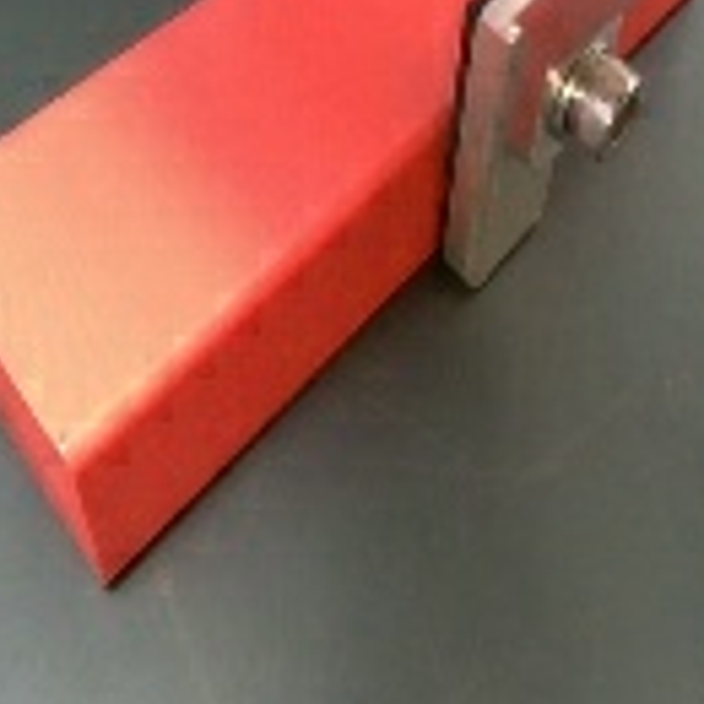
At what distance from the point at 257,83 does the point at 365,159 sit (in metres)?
0.020

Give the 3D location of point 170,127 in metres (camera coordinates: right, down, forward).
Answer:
(-0.026, -0.024, 0.121)

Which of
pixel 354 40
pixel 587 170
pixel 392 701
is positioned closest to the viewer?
pixel 392 701

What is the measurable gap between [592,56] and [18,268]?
0.083 metres

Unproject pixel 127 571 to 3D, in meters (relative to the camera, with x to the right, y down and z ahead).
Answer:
(-0.030, 0.022, 0.114)

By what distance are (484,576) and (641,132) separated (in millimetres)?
77

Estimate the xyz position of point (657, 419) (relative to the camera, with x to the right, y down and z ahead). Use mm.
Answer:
(47, 8, 131)

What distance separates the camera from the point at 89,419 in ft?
0.327

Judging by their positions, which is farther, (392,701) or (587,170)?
(587,170)

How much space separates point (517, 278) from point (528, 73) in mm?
32

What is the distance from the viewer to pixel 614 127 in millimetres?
119

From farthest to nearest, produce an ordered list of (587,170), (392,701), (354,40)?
(587,170)
(354,40)
(392,701)

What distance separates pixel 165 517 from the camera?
0.374 feet

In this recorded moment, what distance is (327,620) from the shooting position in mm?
114

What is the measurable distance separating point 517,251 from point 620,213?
0.021m

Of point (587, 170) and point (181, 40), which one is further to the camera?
point (587, 170)

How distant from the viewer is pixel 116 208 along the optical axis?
114 millimetres

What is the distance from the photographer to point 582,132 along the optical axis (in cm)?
12.2

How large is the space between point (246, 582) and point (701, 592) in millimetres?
63

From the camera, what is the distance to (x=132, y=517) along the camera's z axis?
11.1 cm

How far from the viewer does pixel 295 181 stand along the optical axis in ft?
0.389

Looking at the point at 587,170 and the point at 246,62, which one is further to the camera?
the point at 587,170

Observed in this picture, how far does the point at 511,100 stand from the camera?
0.387 feet
